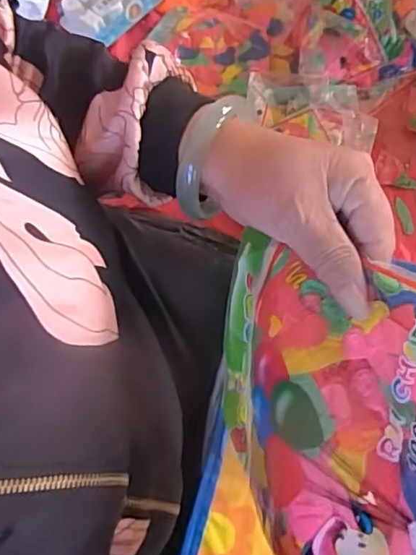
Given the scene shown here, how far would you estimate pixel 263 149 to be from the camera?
0.964ft

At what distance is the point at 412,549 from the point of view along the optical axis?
0.805 feet

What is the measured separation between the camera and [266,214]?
0.286 m

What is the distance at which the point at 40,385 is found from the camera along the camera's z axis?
0.251 m

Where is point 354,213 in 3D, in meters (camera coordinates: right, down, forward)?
(0.073, -0.033, 0.279)

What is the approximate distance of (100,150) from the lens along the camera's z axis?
32.5 centimetres

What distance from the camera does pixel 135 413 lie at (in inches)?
11.99

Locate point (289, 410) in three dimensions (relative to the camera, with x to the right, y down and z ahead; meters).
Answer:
(0.039, 0.060, 0.281)

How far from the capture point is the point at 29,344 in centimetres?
25.1

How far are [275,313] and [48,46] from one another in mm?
218

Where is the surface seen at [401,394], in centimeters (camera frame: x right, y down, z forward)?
(8.2, 4.7, 24.8)

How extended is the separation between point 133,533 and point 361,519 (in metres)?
0.118

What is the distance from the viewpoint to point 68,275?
0.272 meters

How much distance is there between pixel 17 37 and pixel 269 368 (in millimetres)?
258

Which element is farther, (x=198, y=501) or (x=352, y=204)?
(x=198, y=501)

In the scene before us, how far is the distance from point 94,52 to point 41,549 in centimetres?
28.2

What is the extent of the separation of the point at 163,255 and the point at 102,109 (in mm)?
153

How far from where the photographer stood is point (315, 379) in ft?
0.901

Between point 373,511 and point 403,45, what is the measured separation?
31.92 inches
